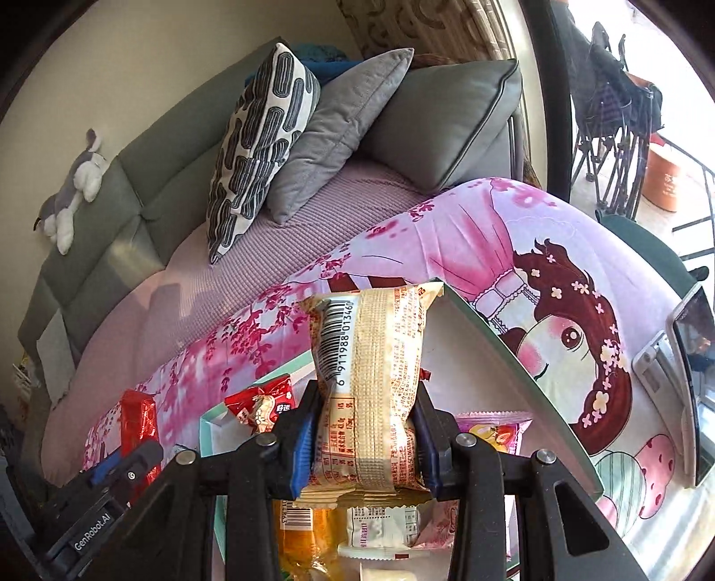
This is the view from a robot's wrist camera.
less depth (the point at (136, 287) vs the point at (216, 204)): the point at (216, 204)
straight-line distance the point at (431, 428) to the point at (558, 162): 97.0 cm
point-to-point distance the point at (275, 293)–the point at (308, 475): 31.5 cm
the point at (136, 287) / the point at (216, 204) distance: 67.0 cm
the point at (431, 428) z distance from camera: 8.1 cm
